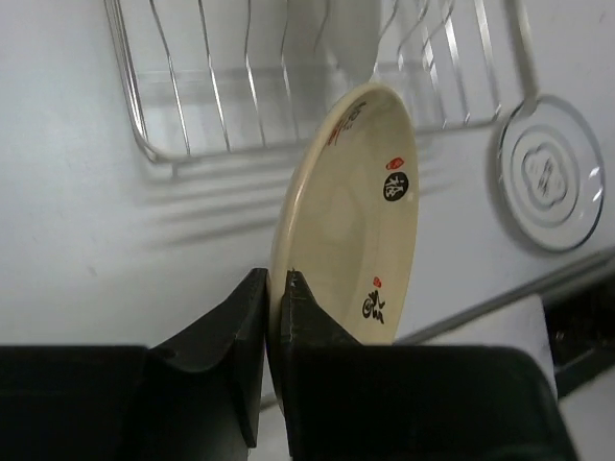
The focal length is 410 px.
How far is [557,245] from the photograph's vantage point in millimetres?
477

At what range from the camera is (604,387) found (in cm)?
50.9

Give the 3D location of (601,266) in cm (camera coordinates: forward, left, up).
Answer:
(52.6, -37.1, -4.5)

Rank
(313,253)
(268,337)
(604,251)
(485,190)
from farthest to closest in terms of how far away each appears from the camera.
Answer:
(604,251) > (485,190) > (313,253) > (268,337)

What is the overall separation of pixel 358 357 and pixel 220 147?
314 mm

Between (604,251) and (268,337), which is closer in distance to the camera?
(268,337)

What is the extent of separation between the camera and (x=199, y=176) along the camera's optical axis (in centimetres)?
31.9

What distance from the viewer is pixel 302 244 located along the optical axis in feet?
0.587

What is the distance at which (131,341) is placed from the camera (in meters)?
0.288

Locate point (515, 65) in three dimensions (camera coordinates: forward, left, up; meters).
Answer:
(0.485, -0.242, 0.193)

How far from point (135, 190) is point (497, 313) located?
14.71 inches

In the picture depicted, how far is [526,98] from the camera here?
1.600 ft

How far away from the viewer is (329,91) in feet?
1.229

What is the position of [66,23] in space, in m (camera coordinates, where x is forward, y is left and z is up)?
(0.286, 0.174, 0.150)

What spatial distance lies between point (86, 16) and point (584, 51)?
1.912ft

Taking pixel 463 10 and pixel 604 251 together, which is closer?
pixel 463 10

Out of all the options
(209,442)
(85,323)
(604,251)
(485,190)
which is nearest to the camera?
(209,442)

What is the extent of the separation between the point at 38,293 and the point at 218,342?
0.814ft

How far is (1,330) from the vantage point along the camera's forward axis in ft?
0.838

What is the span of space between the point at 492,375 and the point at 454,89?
1.517 feet

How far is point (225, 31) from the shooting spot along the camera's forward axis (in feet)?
1.105

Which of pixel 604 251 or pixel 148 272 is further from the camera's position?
pixel 604 251

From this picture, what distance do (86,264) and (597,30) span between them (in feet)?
2.213
